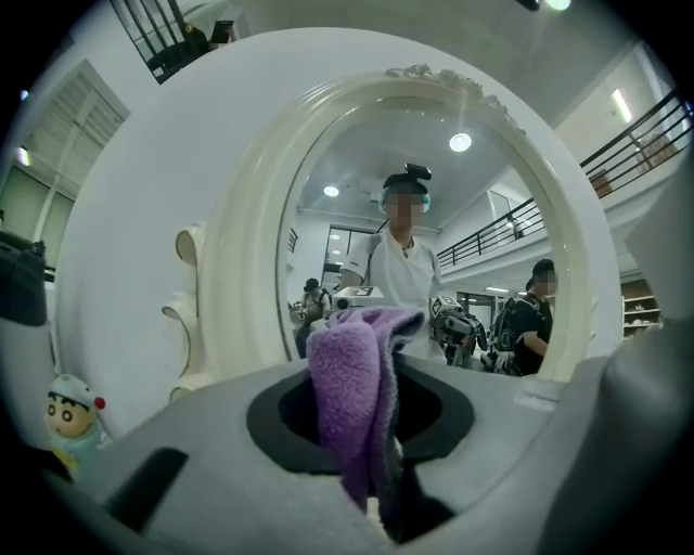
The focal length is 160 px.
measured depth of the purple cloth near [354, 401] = 63 millimetres
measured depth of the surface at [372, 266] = 622 millimetres
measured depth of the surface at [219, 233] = 107 millimetres
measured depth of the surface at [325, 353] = 69 millimetres
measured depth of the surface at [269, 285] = 123 millimetres
